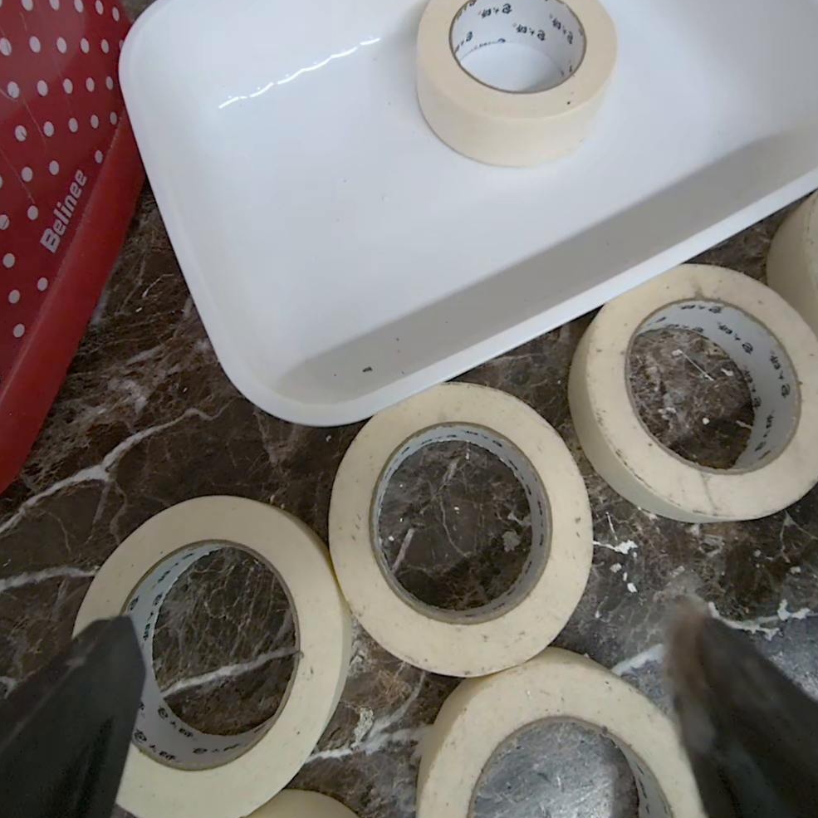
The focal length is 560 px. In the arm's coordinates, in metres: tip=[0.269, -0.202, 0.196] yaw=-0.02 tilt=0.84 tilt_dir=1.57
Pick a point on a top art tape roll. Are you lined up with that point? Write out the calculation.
Top art tape roll: pixel (513, 33)
Spot straight below the gripper: (413, 595)
Gap right in the picture ≈ 0.070 m
Gap up in the picture ≈ 0.315 m
Picture right, in the arm's axes = (cos(yaw), sin(yaw)) = (cos(-0.02), sin(-0.02)) = (1.000, -0.020)
Picture up, in the arm's axes = (-sin(yaw), cos(yaw)) = (0.020, 1.000)
Move = gap right * picture right + gap up * picture up = 0.070 * (1.000, -0.020) + 0.315 * (0.020, 1.000) = (0.076, 0.314) m
Goal = tip + move = (0.269, -0.202) + (0.076, 0.314) = (0.345, 0.112) m
Length of the move = sqrt(0.076^2 + 0.314^2) = 0.323 m
Lined up (within 0.02 m)? 0.323 >= 0.02, so no
